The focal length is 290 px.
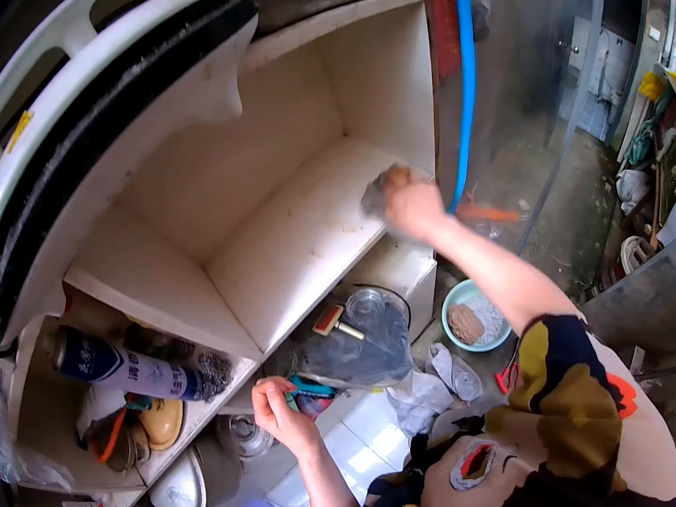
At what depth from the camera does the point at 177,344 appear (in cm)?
46.1

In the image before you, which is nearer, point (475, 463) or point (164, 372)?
point (475, 463)

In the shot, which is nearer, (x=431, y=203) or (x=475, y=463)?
(x=475, y=463)

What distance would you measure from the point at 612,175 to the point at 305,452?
8.284 ft

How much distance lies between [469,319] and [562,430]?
3.910 ft

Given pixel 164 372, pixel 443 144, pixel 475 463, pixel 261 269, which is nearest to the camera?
pixel 475 463

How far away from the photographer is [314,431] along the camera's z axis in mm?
332

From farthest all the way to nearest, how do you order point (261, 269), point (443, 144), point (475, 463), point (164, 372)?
1. point (443, 144)
2. point (261, 269)
3. point (164, 372)
4. point (475, 463)

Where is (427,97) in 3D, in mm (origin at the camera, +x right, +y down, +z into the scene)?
(134, -249, 382)

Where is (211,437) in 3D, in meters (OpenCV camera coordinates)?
(-0.373, 0.508, 0.622)

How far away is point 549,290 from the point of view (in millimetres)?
296

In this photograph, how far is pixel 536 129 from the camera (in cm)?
153.5

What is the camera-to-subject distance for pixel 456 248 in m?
0.376

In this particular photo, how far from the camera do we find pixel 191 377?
0.418m

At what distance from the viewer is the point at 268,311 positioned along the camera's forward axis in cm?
48.1

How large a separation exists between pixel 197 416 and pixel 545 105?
8.059ft

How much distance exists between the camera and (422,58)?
322 mm

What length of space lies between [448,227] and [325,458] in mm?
383

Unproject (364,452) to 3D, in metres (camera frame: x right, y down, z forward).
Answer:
(0.235, 2.009, 2.353)

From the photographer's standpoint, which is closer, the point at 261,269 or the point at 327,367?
the point at 261,269

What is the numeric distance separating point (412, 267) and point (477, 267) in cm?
47.9

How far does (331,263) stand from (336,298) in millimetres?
318

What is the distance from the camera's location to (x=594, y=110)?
66.30 inches
